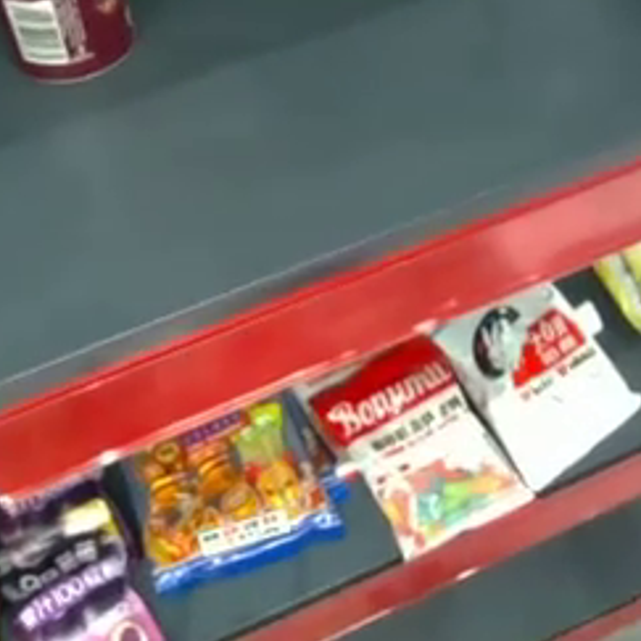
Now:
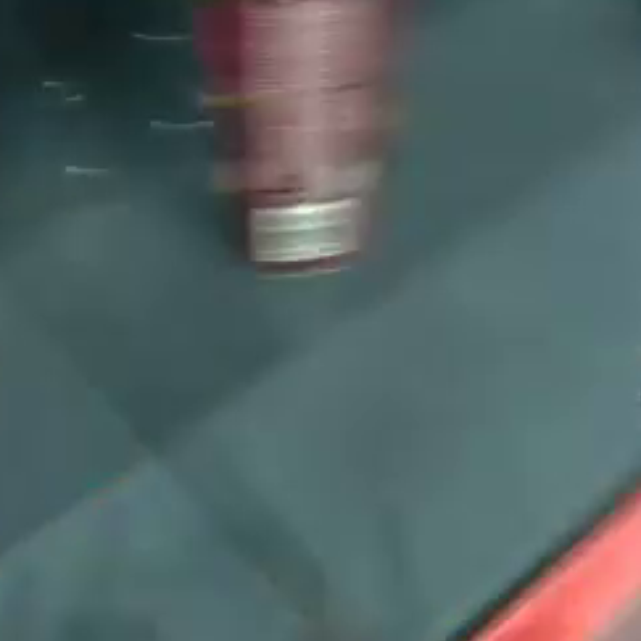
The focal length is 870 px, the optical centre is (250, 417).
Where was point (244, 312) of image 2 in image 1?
[3, 105]
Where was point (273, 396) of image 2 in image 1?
out of view
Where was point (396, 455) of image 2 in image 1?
[57, 237]
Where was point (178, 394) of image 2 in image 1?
out of view
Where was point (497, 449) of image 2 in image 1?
[141, 247]
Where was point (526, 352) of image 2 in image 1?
[217, 172]
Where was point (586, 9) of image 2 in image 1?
out of view
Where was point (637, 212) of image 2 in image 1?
[399, 69]
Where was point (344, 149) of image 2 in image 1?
out of view
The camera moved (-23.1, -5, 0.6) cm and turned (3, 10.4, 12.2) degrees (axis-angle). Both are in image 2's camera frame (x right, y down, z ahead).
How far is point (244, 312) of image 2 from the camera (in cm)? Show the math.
Match in image 1: (3, 105)
Lens distortion: small
With the camera's turn undone = (3, 105) rotated by (-3, -10.4, -12.2) degrees = (-234, 213)
Parallax in x = -234 - 244 = -478 px
Pixels from centre = -234 - 250 = -484 px
Depth = (focal length · move right - pixels from centre · move ahead) / parallax = (870 · (-23.1) - (-484) · 0.6) / (-478) = (-20097 - (-290.4)) / (-478) = -19806.6 / (-478) = 41.4 cm
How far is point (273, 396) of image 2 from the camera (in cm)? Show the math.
Match in image 1: out of view, so can't triangulate
Depth ≈ 38.5 cm
